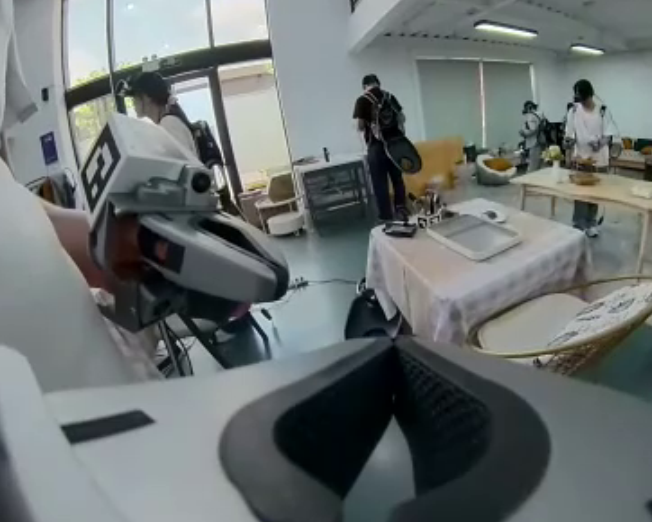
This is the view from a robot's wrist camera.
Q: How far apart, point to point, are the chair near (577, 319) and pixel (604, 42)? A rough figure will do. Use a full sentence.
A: The distance from the chair near (577, 319) to pixel (604, 42) is 6.3 m.
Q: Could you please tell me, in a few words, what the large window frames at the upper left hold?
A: Clear glass panes
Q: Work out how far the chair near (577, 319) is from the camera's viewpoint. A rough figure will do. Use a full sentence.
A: In camera coordinates, the chair near (577, 319) has a depth of 0.5 m.
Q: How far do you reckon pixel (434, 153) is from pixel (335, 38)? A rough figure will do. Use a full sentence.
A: The distance of pixel (434, 153) from pixel (335, 38) is about 2.7 m.
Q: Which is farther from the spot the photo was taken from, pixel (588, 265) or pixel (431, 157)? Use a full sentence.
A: In this photo, of pixel (588, 265) and pixel (431, 157), the more distant one is pixel (431, 157).
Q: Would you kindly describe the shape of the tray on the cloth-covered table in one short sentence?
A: The tray is rectangular.
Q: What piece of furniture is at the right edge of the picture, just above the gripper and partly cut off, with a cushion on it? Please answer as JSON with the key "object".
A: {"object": "chair"}
